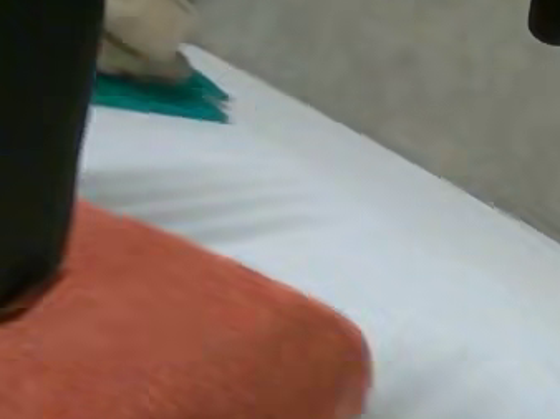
[request] How far apart are the spot at pixel column 443, row 153 and the spot at pixel column 194, row 121 in real space, point to point?
[reply] About 272 millimetres
[request] Which one is more in the foreground, the spot at pixel column 151, row 7 or the spot at pixel column 249, row 65?
[reply] The spot at pixel column 151, row 7
[request] What's the range from the camera to the spot at pixel column 371, row 28?
[reply] About 738 millimetres
[request] What's the depth to the spot at pixel column 194, row 121?
[reply] About 589 millimetres
[request] If I drew a straight line from the spot at pixel column 151, row 7 to the spot at pixel column 249, row 65, how long would it be?
[reply] About 321 millimetres
[request] What's the range from the camera to the spot at pixel column 443, row 153?
[reply] About 695 millimetres
